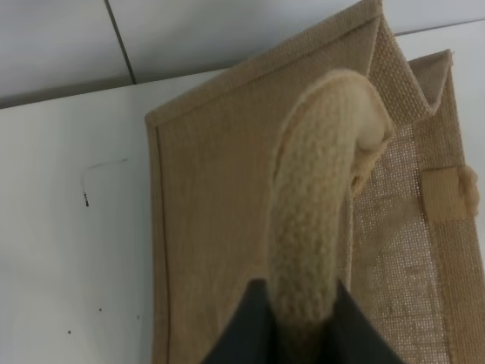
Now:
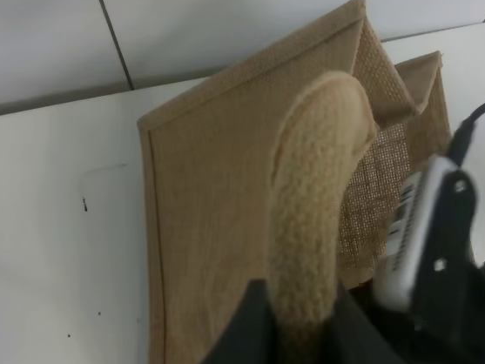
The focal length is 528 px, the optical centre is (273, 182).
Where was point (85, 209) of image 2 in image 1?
[87, 204]
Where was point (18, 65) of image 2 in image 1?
[20, 59]
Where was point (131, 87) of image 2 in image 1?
[134, 81]
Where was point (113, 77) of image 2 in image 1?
[116, 71]
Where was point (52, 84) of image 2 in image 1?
[54, 77]
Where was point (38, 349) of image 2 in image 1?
[39, 346]
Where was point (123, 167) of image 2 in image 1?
[125, 163]
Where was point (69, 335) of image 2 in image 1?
[69, 332]
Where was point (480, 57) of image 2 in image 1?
out of view
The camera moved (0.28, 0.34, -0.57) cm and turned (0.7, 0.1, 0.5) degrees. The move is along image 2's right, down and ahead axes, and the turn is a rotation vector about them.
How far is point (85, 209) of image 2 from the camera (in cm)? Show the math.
In image 1: (87, 204)
Lens distortion: small
Corrected for the turn = (87, 204) rotated by (-0.7, -0.1, -0.5) degrees = (86, 212)
Disparity in y = 212 - 209 = 3 px, too small to triangulate
Depth by eye ≈ 51.3 cm
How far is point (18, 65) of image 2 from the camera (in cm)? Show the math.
In image 1: (20, 59)
Lens distortion: small
Corrected for the turn = (20, 59) rotated by (-0.7, -0.1, -0.5) degrees = (19, 68)
Disparity in y = 68 - 65 = 3 px, too small to triangulate
Depth by eye ≈ 48.4 cm
